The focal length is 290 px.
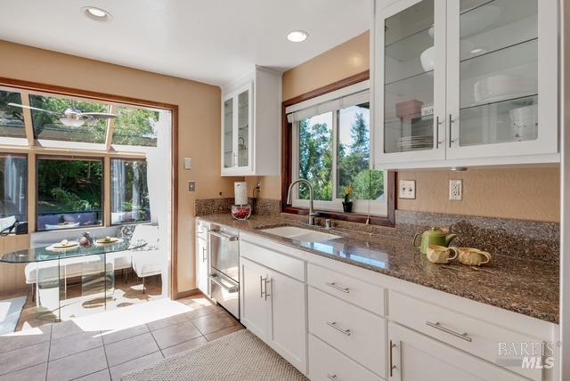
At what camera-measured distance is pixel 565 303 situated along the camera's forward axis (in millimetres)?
746

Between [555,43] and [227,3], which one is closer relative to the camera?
[555,43]

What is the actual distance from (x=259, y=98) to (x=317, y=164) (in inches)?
33.6

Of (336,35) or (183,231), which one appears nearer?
(336,35)

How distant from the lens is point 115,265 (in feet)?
12.5

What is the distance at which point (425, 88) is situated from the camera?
4.86ft

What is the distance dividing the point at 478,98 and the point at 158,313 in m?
3.04

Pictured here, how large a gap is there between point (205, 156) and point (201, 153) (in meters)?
0.05

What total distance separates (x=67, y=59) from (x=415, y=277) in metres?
3.17

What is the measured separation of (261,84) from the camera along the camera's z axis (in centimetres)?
280

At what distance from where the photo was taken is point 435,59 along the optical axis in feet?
4.58

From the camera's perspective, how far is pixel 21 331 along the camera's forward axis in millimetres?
2475

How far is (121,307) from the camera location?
300 centimetres

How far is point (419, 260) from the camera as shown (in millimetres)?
1396

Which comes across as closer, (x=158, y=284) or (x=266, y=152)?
(x=266, y=152)

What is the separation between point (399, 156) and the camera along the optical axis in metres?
1.56

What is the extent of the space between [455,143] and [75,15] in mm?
2458

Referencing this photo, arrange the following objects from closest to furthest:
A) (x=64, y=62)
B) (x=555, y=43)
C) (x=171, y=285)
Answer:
(x=555, y=43), (x=64, y=62), (x=171, y=285)

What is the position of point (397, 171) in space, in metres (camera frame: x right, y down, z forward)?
(0.76, -0.13, 1.94)

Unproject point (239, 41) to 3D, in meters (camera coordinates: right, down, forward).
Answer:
(-0.36, -1.18, 2.27)

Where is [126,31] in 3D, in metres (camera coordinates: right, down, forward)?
(-1.17, -1.17, 2.12)

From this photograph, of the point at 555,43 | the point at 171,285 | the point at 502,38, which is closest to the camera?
the point at 555,43

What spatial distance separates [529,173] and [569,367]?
3.09 ft
